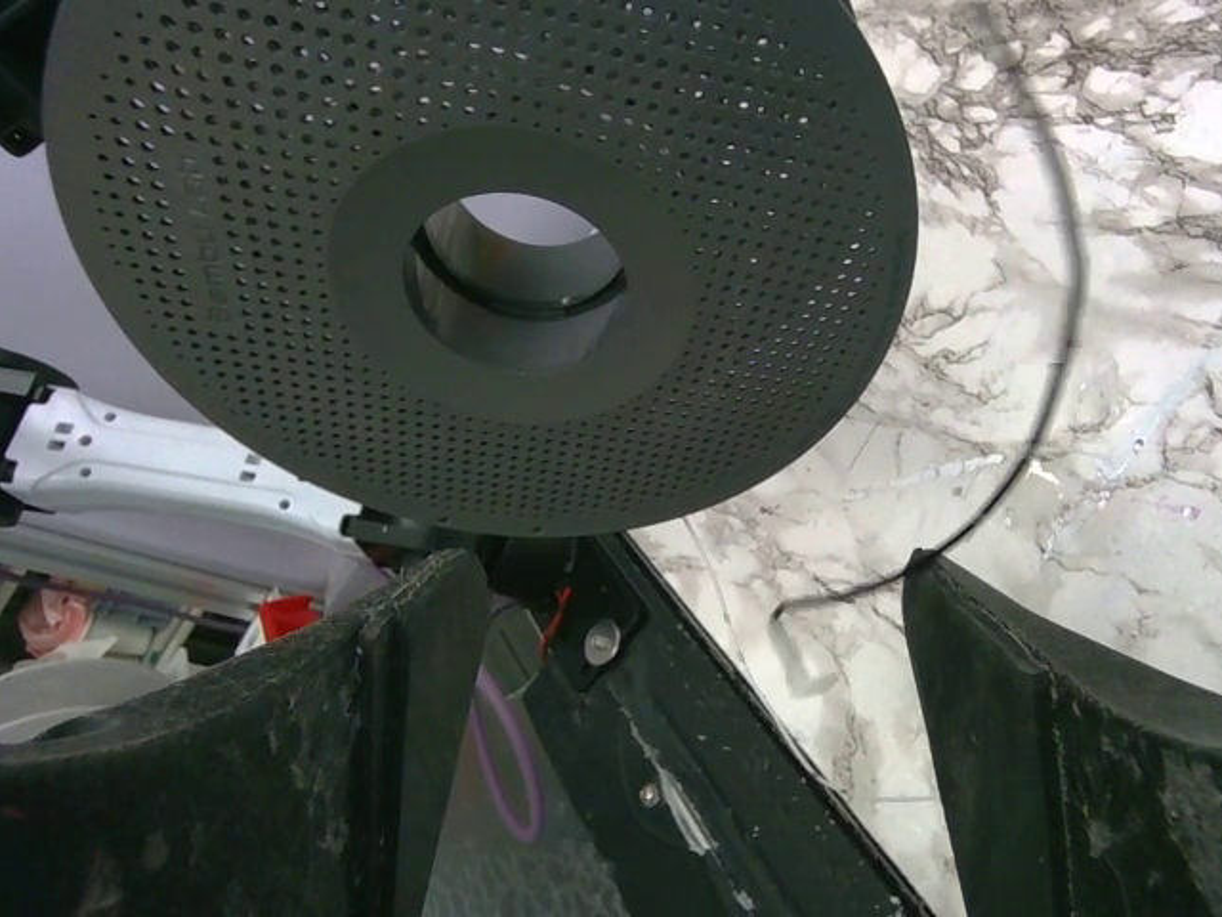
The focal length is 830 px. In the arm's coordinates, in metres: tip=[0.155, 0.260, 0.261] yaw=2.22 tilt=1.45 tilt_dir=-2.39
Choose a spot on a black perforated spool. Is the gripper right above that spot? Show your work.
Black perforated spool: pixel (268, 128)
Spot straight below the gripper: (1120, 773)
Offset right in the picture ≈ -0.050 m
Offset up in the picture ≈ 0.085 m
Picture right, in the arm's axes = (cos(yaw), sin(yaw)) = (cos(2.22), sin(2.22)) = (-0.605, 0.797)
Picture up, in the arm's axes = (-sin(yaw), cos(yaw)) = (-0.797, -0.605)
Move = offset right × picture right + offset up × picture up = -0.050 × (-0.605, 0.797) + 0.085 × (-0.797, -0.605) = (-0.037, -0.091) m
New position = tip + move = (0.155, 0.260) + (-0.037, -0.091) = (0.118, 0.169) m
Length of the move = √((-0.037)² + (-0.091)²) = 0.098 m
Lined up (within 0.02 m)? 0.098 ≥ 0.02, so no
